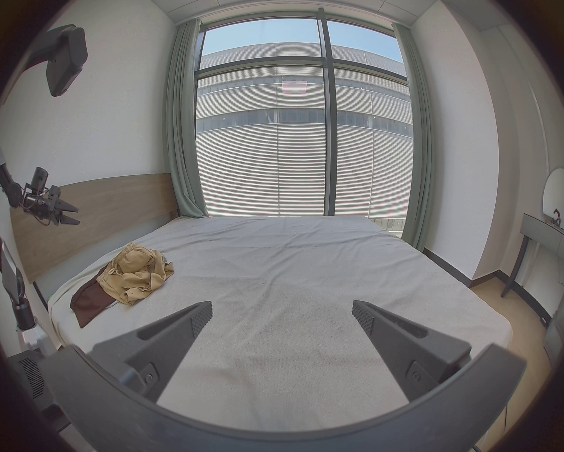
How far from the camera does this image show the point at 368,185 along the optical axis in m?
1.387

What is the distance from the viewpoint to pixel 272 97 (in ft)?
4.132

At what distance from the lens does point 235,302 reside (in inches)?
17.14

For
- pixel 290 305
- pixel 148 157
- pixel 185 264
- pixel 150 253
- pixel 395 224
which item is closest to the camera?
pixel 290 305

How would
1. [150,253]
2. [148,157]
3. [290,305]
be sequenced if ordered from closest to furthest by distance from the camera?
1. [290,305]
2. [150,253]
3. [148,157]

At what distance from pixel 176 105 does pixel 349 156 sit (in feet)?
5.853

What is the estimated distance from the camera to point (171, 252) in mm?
725

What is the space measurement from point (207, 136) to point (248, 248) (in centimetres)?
131.9

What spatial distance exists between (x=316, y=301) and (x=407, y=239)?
1.553 metres

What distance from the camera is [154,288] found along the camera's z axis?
44.0 cm

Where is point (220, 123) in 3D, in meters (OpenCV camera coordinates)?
(-0.633, -1.053, 1.318)

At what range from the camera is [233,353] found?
0.276 metres

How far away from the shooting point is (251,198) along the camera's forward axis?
1.542 m

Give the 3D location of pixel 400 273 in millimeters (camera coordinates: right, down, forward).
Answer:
(494, 197, 522)

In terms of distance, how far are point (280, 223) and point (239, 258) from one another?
588 millimetres

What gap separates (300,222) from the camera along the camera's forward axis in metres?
1.236

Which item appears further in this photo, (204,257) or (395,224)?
(395,224)

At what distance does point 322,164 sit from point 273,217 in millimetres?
739

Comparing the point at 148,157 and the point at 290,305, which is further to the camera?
the point at 148,157

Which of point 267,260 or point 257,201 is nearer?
point 267,260

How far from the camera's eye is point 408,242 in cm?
134.9

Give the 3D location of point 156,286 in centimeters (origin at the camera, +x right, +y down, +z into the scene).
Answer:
(-47.5, 22.6, 45.1)

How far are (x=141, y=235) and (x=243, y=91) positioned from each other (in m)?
1.676
